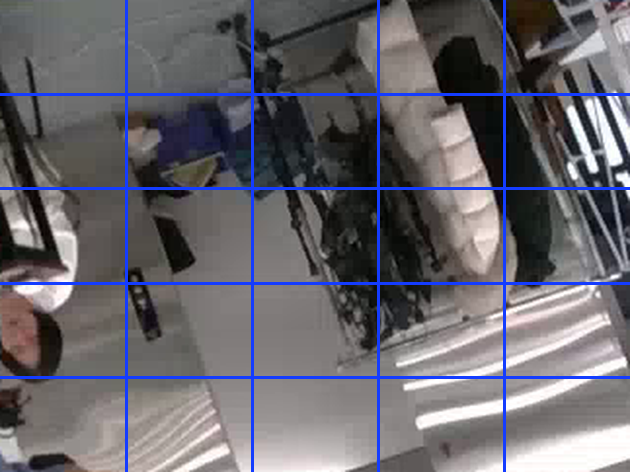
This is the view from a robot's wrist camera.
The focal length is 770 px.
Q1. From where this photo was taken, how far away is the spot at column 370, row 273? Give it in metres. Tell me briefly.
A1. It's 3.20 m away.

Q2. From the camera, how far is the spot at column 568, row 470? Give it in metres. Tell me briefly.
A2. Around 3.74 m.

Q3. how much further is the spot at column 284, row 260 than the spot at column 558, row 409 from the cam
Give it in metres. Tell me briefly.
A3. It's 0.92 m farther away.

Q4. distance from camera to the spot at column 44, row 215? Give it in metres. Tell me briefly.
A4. It's about 1.93 m away.

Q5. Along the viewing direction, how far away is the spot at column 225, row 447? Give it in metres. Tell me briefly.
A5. The spot at column 225, row 447 sits about 3.78 m away.

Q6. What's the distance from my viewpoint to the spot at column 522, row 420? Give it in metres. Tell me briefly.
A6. The spot at column 522, row 420 sits about 3.73 m away.

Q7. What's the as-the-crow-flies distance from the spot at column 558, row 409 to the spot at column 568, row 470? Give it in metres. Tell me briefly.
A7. The distance is about 0.30 m.

